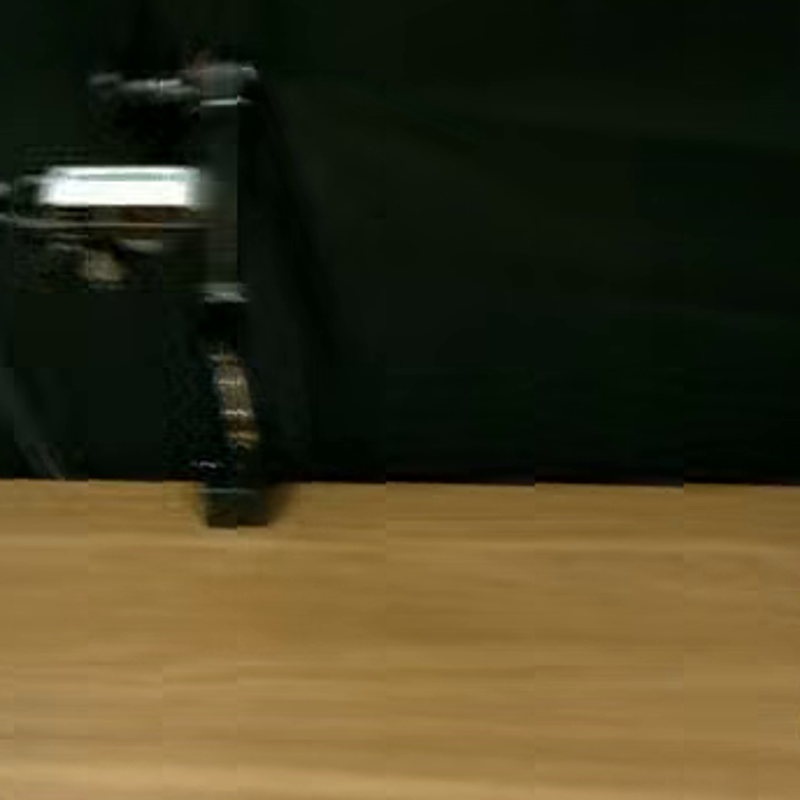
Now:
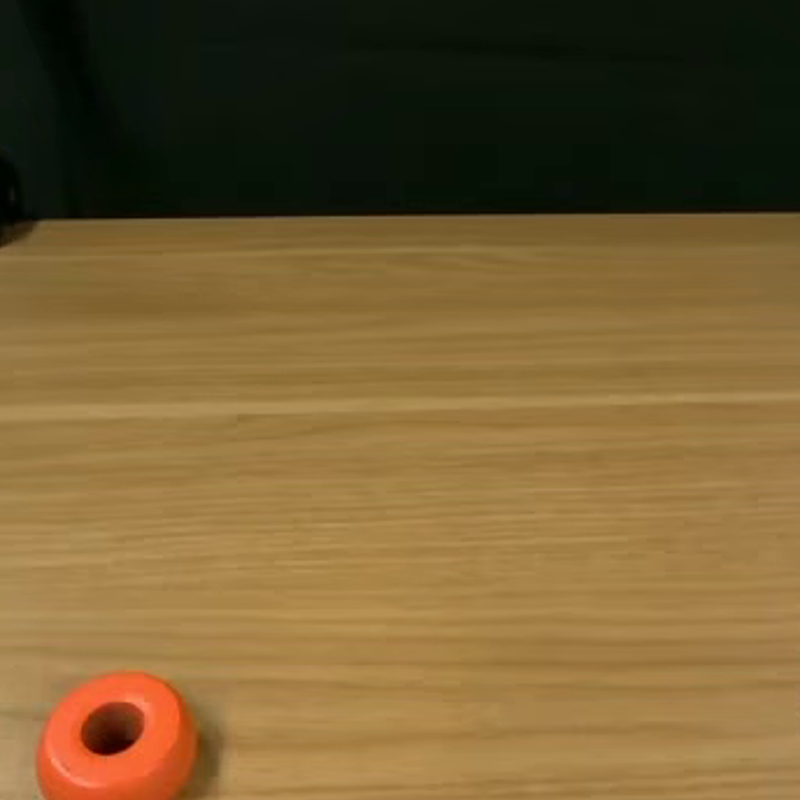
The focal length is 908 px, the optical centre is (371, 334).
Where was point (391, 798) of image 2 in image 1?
out of view
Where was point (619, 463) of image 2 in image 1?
out of view
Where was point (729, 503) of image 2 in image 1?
out of view
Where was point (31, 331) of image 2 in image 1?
[308, 658]
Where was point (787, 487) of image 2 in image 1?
out of view
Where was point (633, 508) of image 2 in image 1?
out of view
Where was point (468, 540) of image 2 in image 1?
out of view
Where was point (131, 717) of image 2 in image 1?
out of view
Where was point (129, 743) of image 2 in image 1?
out of view
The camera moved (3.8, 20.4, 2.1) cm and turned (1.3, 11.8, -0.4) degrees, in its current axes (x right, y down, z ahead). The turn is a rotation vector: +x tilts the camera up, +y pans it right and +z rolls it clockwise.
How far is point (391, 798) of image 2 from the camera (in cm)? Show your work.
Match in image 1: out of view, so can't triangulate
Estimated depth ≈ 25.3 cm
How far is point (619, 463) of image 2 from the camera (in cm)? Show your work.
Match in image 1: out of view, so can't triangulate
Estimated depth ≈ 38.6 cm
